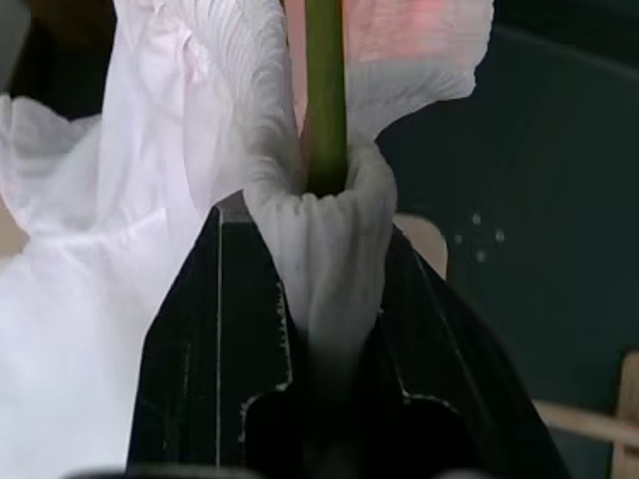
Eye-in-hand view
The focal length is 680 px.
Input: In the actual world, point <249, 106> is how far from point <384, 251> (cm)? Digits only.
Output: 2.4
Input: What's farther from the viewpoint: point <157, 46> or point <428, 82>?
Output: point <157, 46>
Input: which one is more distant point <622, 433> or point <486, 372>
Output: point <622, 433>
